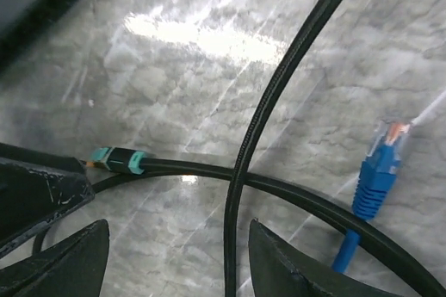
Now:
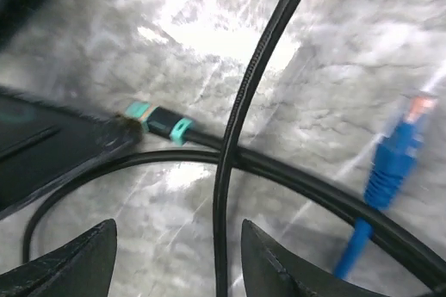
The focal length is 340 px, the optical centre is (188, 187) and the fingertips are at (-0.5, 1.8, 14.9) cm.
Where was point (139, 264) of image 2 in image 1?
[152, 265]
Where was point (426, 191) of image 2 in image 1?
[423, 203]
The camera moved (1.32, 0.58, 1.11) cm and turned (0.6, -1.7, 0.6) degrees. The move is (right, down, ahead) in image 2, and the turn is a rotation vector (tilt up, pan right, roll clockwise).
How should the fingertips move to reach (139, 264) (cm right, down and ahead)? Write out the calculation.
Same point in image 1: (152, 265)
Lens distortion: small
Without the rotation = (152, 265) rotated by (-0.6, 1.7, -0.6) degrees = (163, 269)
Disparity in x = 163 − 139 = 24 px
Pixels from centre = 163 − 188 = -25 px
Depth = (focal length × move right − pixels from centre × move ahead) / disparity = (340 × 1.32 − (-25) × 1.11) / 24 = (448.8 − (-27.75)) / 24 = 476.55 / 24 = 19.9 cm
Right of the camera = (x − centre x) × depth / focal length = (139 − 188) × 19.9 / 340 = -2.9 cm
Down from the camera = (y − centre y) × depth / focal length = (264 − 187) × 19.9 / 340 = 4.5 cm
From the fingertips = (right, down, depth) − fingertips = (-2.9, 4.5, 19.9) − (-0.5, 1.8, 14.9) = (-2.4, 2.7, 5.0) cm
Between the fingers? no
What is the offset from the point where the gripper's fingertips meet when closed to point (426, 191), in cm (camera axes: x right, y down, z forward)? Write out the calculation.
Same point in image 1: (423, 203)
Lens distortion: small
Without the rotation = (423, 203) rotated by (-0.6, 1.7, -0.6) degrees = (439, 204)
Disparity in x = 439 − 426 = 13 px
Pixels from centre = 439 − 188 = 251 px
Depth = (focal length × move right − pixels from centre × move ahead) / disparity = (340 × 1.32 − 251 × 1.11) / 13 = (448.8 − 278.61) / 13 = 170.19 / 13 = 13.1 cm
Right of the camera = (x − centre x) × depth / focal length = (426 − 188) × 13.1 / 340 = 9.2 cm
Down from the camera = (y − centre y) × depth / focal length = (191 − 187) × 13.1 / 340 = 0.2 cm
From the fingertips = (right, down, depth) − fingertips = (9.2, 0.2, 13.1) − (-0.5, 1.8, 14.9) = (9.7, -1.6, -1.8) cm
Between the fingers? no
